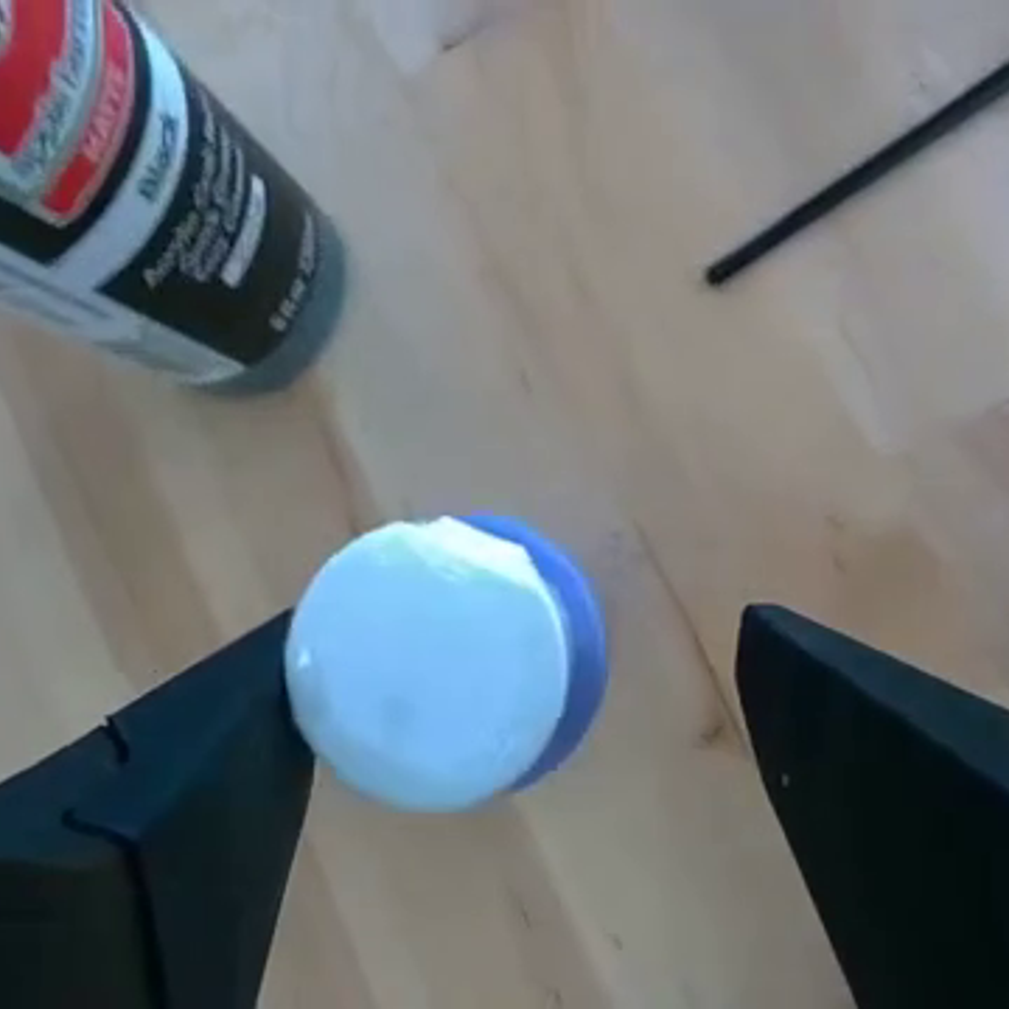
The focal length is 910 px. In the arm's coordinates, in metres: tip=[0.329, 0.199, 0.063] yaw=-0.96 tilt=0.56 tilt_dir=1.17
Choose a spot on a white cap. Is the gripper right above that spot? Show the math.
White cap: pixel (430, 646)
Spot straight below the gripper: (555, 650)
Offset right in the picture ≈ -0.005 m
Offset up in the picture ≈ 0.002 m
Picture right, in the arm's axes = (cos(yaw), sin(yaw)) = (cos(-0.96), sin(-0.96)) = (0.574, -0.819)
Picture up, in the arm's axes = (-sin(yaw), cos(yaw)) = (0.819, 0.574)
Move = offset right × picture right + offset up × picture up = -0.005 × (0.574, -0.819) + 0.002 × (0.819, 0.574) = (-0.001, 0.005) m
Target = tip + move = (0.329, 0.199) + (-0.001, 0.005) = (0.328, 0.204) m
Distance to move = √((-0.001)² + 0.005²) = 0.005 m
Lined up (within 0.02 m)? 0.005 < 0.02, so yes
